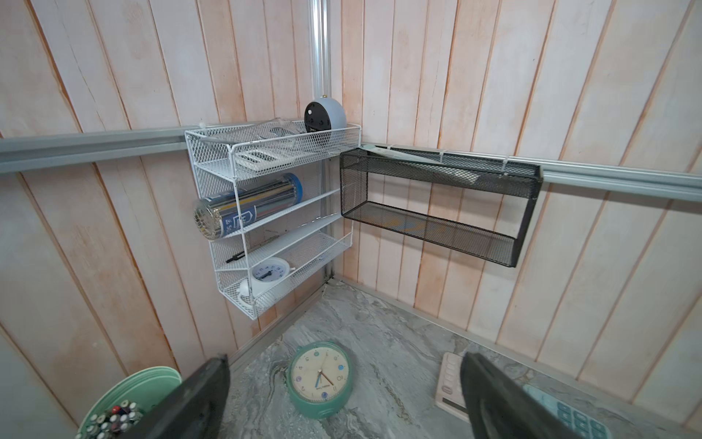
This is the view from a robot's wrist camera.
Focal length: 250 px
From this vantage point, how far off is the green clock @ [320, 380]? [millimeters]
~440mm

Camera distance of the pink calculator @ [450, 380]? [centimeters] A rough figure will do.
~45cm

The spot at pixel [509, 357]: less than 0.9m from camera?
yes

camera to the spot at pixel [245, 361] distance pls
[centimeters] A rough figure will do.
~52cm

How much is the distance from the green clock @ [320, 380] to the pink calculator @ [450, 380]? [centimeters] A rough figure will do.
~24cm

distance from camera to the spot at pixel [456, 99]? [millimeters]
~474mm

